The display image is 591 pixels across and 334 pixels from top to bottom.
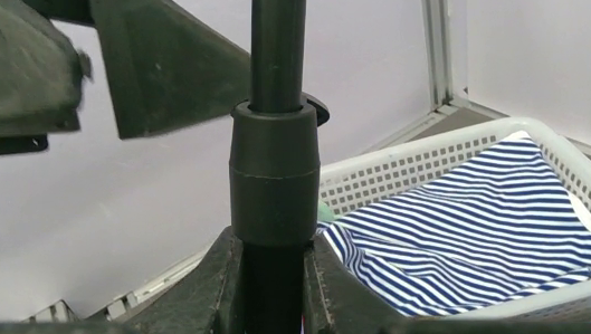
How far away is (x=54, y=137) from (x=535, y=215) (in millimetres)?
561

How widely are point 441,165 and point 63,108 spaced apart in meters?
0.562

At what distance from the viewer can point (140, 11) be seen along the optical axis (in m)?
0.188

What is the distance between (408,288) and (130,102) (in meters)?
0.357

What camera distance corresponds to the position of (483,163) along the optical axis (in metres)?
0.587

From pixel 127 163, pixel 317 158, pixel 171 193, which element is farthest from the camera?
pixel 171 193

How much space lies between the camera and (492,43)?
76.4cm

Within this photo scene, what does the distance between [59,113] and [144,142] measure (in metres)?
0.581

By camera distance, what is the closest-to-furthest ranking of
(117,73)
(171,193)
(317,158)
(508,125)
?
1. (317,158)
2. (117,73)
3. (508,125)
4. (171,193)

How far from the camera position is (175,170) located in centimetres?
69.1

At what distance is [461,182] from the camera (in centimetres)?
58.4

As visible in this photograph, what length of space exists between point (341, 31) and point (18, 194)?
1.651ft

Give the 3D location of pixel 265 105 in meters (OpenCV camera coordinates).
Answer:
(-0.007, -0.013, 0.107)

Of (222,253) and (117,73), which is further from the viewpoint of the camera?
(117,73)

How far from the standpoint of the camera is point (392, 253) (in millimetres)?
525

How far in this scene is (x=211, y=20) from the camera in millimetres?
632

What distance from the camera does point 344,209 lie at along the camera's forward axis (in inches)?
24.18

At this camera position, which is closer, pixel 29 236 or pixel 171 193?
pixel 29 236

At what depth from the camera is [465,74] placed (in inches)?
33.34

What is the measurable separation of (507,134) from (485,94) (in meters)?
0.256

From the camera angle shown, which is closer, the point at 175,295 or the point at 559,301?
the point at 175,295

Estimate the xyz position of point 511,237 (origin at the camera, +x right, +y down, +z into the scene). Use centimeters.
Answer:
(22.6, 7.4, 50.8)

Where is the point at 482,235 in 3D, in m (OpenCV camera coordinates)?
(0.201, 0.074, 0.522)
